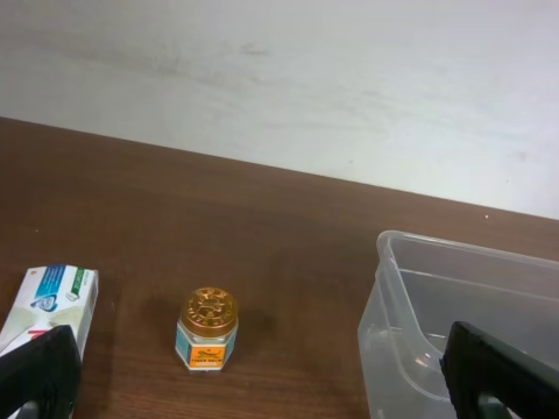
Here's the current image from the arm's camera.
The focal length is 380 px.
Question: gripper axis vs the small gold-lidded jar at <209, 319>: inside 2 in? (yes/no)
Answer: No

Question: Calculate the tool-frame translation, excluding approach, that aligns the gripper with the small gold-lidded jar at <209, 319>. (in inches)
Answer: Move 1.5 in left and 4.2 in down.

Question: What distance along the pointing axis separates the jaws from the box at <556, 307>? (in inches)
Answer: Roughly 7.0 in ahead of the tips.

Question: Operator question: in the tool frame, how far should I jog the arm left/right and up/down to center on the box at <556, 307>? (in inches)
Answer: The gripper should go 9.7 in right and 5.5 in down.

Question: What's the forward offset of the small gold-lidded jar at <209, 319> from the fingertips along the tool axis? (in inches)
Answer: Estimated 5.0 in.

